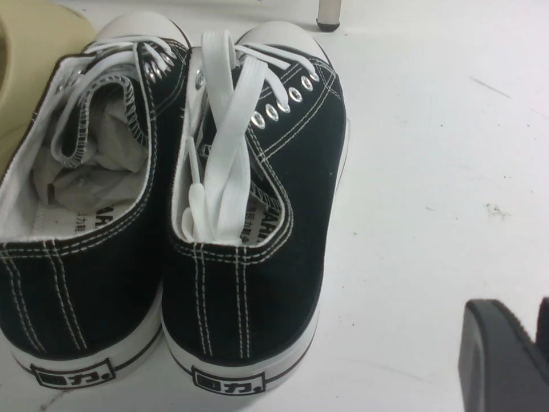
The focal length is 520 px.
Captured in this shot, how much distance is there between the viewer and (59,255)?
17.3 centimetres

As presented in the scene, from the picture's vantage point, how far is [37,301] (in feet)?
0.594

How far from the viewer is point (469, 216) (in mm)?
305

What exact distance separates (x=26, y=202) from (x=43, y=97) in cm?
5.0

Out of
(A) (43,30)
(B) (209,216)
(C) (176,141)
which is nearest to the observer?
(B) (209,216)

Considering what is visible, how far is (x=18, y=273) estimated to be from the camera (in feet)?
0.575

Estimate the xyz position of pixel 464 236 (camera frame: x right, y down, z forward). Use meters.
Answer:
(0.109, 0.017, 0.293)

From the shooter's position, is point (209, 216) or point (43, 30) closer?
point (209, 216)

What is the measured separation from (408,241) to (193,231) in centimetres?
14.8

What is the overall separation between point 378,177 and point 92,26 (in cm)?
29.2

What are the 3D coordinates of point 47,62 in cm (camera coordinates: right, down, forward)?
(-14.8, -9.4, 35.5)

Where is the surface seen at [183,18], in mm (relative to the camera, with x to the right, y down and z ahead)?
(-87, -181, 515)

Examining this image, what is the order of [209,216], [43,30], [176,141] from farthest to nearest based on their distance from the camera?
1. [43,30]
2. [176,141]
3. [209,216]

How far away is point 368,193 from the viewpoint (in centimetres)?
32.2

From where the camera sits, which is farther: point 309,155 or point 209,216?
point 309,155

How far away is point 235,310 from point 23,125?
216mm

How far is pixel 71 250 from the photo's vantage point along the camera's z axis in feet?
0.571

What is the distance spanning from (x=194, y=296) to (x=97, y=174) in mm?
123

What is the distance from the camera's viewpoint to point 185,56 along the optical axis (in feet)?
0.901

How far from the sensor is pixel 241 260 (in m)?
0.175

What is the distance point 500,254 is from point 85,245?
0.216 meters

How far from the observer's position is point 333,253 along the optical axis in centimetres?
28.7
